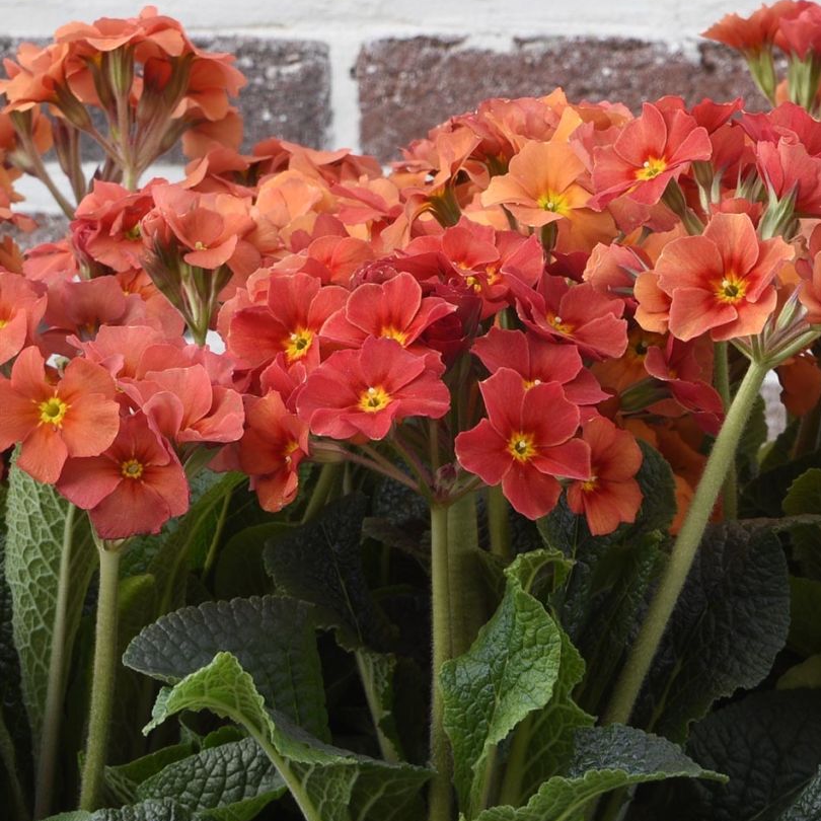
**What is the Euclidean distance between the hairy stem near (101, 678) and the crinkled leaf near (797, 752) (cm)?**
about 21 centimetres

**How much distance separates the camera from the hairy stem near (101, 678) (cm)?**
about 62 centimetres

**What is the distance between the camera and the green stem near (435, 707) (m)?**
about 0.62 metres

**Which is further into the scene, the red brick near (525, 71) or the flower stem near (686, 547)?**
the red brick

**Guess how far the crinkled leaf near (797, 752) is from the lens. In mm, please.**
about 661 millimetres

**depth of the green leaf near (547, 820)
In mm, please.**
about 576 millimetres

